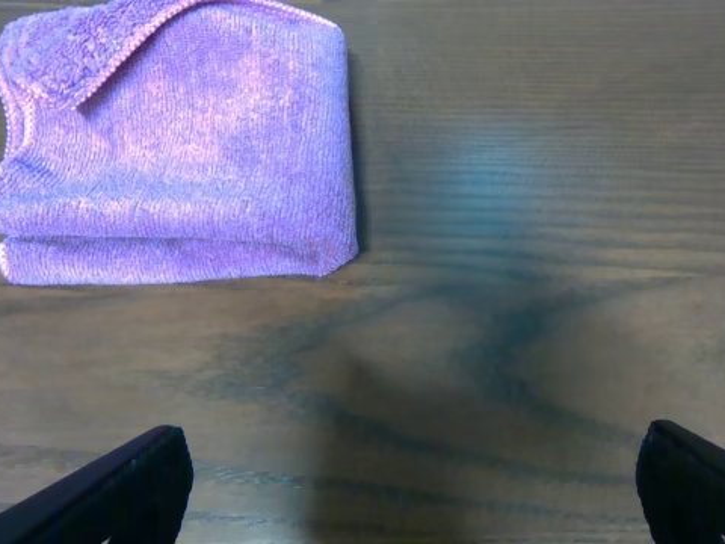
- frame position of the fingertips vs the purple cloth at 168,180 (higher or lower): lower
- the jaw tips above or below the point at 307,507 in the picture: above
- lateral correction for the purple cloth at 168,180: left: 0.095 meters
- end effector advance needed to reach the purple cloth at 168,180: 0.122 meters
